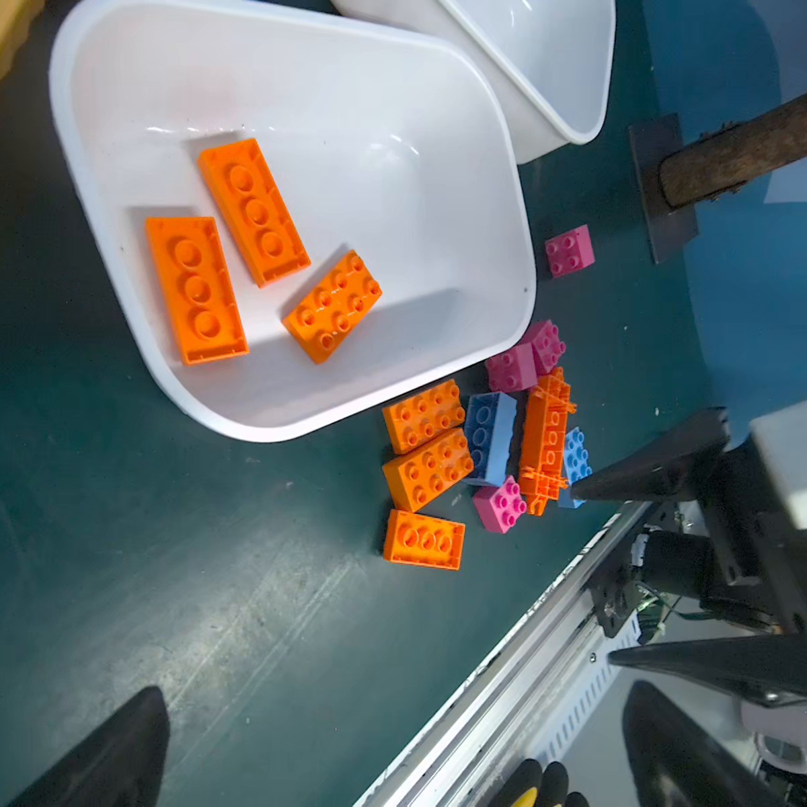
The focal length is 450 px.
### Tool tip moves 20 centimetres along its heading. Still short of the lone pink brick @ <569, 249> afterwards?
Yes.

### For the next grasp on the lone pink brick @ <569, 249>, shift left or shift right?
Right.

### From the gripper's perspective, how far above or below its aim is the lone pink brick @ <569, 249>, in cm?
4.9 centimetres up.

